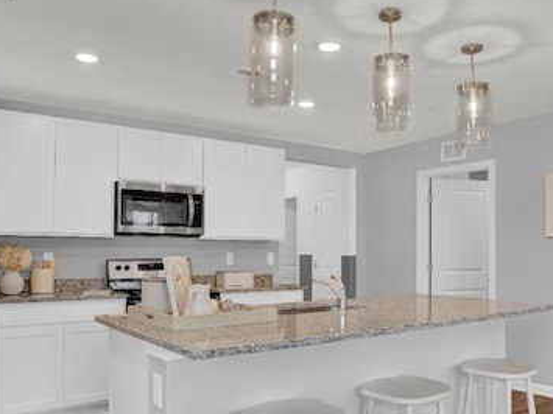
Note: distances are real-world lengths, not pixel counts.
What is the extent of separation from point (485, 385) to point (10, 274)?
127 inches

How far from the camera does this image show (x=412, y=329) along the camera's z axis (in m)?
2.25

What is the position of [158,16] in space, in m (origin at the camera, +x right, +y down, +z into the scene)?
(-0.55, -0.90, 2.71)

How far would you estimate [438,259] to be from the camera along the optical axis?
215 inches

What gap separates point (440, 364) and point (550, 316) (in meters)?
1.92

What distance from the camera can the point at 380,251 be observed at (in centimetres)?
598

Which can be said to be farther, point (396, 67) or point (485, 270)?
point (485, 270)

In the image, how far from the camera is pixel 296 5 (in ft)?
8.36

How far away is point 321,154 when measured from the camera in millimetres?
5930

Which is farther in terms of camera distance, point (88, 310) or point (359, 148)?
point (359, 148)

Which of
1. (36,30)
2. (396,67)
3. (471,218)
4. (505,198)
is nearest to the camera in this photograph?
(396,67)

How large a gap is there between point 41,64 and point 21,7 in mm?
814

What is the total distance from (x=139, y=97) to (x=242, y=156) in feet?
4.10

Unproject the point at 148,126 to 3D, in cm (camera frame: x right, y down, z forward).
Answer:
(-107, -67, 479)

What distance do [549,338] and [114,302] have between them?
339cm

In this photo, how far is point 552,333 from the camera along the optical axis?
14.1 feet

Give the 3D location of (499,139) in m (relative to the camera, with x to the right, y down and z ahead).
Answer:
(1.94, -0.59, 4.80)

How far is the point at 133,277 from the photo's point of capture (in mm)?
4671

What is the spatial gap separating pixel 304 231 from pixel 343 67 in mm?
3686

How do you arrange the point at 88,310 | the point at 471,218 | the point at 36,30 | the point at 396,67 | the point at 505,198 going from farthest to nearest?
the point at 471,218
the point at 505,198
the point at 88,310
the point at 36,30
the point at 396,67

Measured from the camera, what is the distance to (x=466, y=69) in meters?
3.35

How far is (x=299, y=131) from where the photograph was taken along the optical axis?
17.0 ft

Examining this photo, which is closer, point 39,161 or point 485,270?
point 39,161
